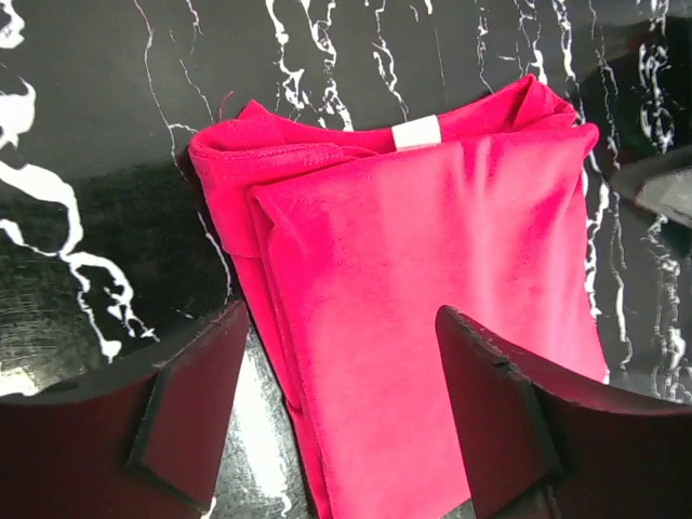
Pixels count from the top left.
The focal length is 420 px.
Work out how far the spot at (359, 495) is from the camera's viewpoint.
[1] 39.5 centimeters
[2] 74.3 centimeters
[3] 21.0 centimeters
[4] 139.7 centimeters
[3] 21.0 centimeters
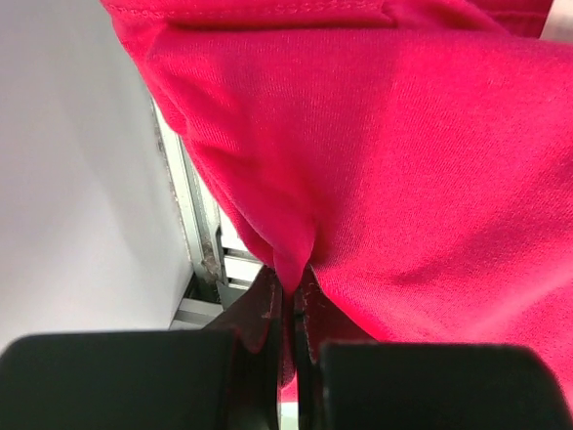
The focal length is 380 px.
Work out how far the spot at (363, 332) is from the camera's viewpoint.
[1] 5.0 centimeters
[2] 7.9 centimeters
[2] 7.9 centimeters
